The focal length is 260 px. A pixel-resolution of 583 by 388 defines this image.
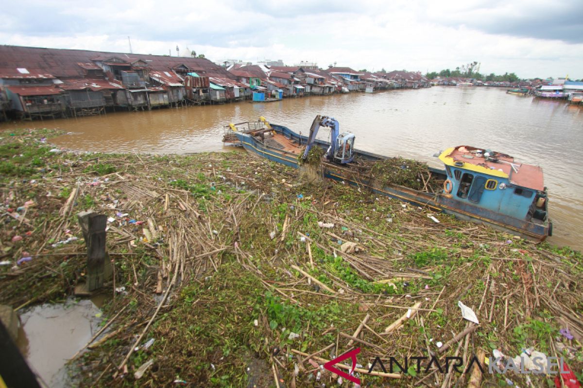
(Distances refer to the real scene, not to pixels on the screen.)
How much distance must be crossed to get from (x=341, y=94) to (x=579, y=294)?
66278mm

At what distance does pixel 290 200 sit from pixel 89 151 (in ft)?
52.4

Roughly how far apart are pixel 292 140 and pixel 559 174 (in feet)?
56.8

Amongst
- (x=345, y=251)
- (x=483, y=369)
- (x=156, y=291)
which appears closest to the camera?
(x=483, y=369)

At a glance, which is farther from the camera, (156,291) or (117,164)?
(117,164)

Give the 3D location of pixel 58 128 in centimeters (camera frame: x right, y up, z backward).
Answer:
(-2034, 573, -2297)

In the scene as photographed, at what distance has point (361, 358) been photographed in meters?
4.59

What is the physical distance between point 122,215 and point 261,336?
5761mm

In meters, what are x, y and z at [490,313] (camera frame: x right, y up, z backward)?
(4.02, -2.40, -5.31)

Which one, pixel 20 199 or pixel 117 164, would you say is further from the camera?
pixel 117 164

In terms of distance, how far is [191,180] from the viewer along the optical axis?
10.9 m

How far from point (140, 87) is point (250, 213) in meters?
32.2

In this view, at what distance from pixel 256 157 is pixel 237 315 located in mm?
11428

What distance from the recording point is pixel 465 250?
24.3 ft

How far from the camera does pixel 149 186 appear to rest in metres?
9.75

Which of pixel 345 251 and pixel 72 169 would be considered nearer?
pixel 345 251

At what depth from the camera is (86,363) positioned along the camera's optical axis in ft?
14.3

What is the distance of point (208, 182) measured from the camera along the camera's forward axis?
10930mm

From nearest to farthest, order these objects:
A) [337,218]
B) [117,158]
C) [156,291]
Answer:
[156,291] < [337,218] < [117,158]

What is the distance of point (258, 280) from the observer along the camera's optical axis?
20.0 ft

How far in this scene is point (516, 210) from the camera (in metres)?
8.45

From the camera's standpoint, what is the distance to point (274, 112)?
36.5 meters

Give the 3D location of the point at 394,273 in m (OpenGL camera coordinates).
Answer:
(2.53, -1.96, -6.50)
